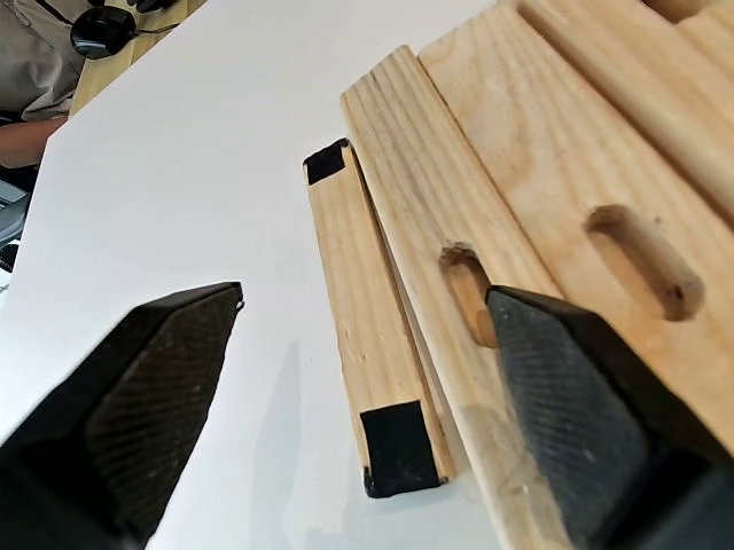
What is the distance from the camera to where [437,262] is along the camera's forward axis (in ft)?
0.345

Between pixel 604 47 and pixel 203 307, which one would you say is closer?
pixel 203 307

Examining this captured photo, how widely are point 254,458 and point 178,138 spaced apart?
216 mm

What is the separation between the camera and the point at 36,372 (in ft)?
0.702

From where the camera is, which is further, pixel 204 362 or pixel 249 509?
pixel 249 509

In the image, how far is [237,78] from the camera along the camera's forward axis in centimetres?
23.2

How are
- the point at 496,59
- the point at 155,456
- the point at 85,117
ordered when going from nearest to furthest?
1. the point at 155,456
2. the point at 496,59
3. the point at 85,117

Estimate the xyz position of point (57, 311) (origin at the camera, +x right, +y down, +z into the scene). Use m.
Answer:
(-0.202, 0.018, 0.229)

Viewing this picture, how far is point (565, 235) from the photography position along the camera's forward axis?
9.3cm

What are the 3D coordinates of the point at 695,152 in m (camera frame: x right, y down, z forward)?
(0.081, -0.032, 0.084)

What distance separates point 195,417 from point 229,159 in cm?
17.0

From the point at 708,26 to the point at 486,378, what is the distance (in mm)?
111

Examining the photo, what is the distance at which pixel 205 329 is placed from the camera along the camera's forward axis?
0.262 feet

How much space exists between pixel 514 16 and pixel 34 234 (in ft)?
1.223

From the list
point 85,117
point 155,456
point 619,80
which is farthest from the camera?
point 85,117

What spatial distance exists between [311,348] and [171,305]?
7.2 cm

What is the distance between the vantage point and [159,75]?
11.44 inches

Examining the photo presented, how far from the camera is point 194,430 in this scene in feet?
0.246

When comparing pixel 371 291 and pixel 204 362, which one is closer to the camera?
pixel 204 362

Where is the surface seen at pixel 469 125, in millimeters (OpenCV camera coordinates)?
(36, -54, 118)

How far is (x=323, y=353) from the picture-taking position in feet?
0.441

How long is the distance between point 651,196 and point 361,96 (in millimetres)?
110

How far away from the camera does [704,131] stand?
8.4 centimetres
